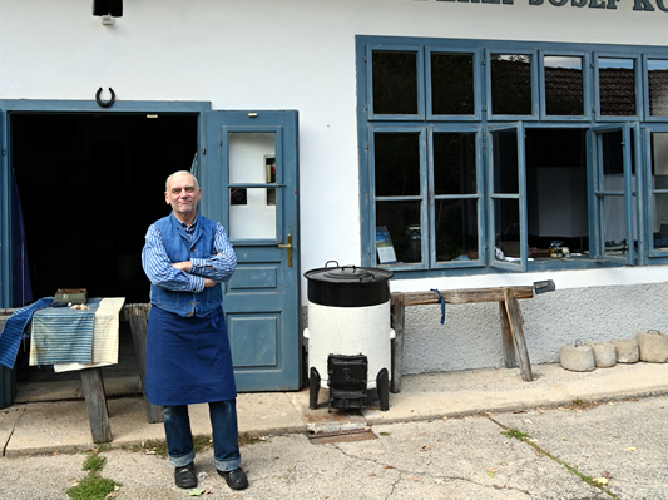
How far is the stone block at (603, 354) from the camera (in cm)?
619.5
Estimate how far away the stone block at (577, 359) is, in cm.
607.8
